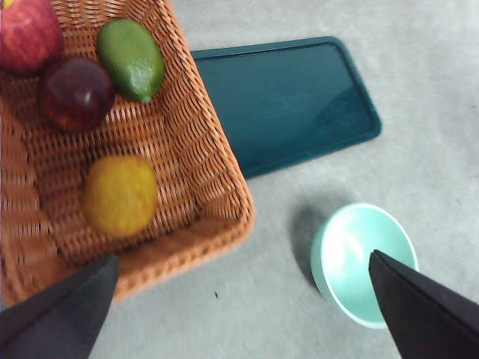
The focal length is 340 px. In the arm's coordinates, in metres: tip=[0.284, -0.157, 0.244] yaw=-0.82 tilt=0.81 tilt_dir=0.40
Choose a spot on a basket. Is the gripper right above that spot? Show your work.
Basket: pixel (203, 161)
Spot straight below the gripper: (165, 297)
Error right in the image: about 0.020 m
Error up in the image: about 0.122 m
Image right, in the arm's axes = (cos(yaw), sin(yaw)) = (cos(-0.82), sin(-0.82)) = (0.682, -0.731)
Image up, in the arm's axes = (-sin(yaw), cos(yaw)) = (0.731, 0.682)
Move = error right * image right + error up * image up = 0.020 * (0.682, -0.731) + 0.122 * (0.731, 0.682) = (0.103, 0.069) m
New position = tip + move = (0.284, -0.157) + (0.103, 0.069) = (0.387, -0.088) m
Length of the move = sqrt(0.103^2 + 0.069^2) = 0.124 m
Lined up (within 0.02 m)? 0.124 >= 0.02, so no
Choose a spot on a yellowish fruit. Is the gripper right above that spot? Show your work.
Yellowish fruit: pixel (120, 195)
Spot straight below the gripper: (165, 297)
Error right in the image: about -0.049 m
Error up in the image: about 0.073 m
Image right, in the arm's axes = (cos(yaw), sin(yaw)) = (cos(-0.82), sin(-0.82)) = (0.682, -0.731)
Image up, in the arm's axes = (-sin(yaw), cos(yaw)) = (0.731, 0.682)
Move = error right * image right + error up * image up = -0.049 * (0.682, -0.731) + 0.073 * (0.731, 0.682) = (0.020, 0.086) m
New position = tip + move = (0.284, -0.157) + (0.020, 0.086) = (0.304, -0.071) m
Length of the move = sqrt(0.020^2 + 0.086^2) = 0.088 m
Lined up (within 0.02 m)? 0.088 >= 0.02, so no
